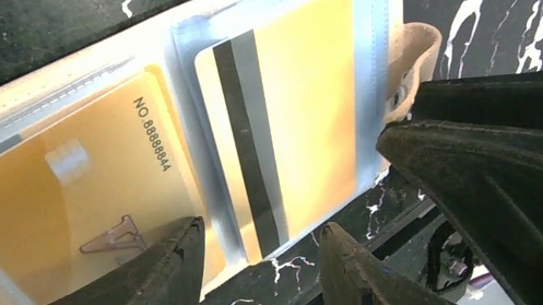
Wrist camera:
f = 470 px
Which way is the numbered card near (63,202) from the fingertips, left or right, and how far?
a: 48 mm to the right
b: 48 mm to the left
b
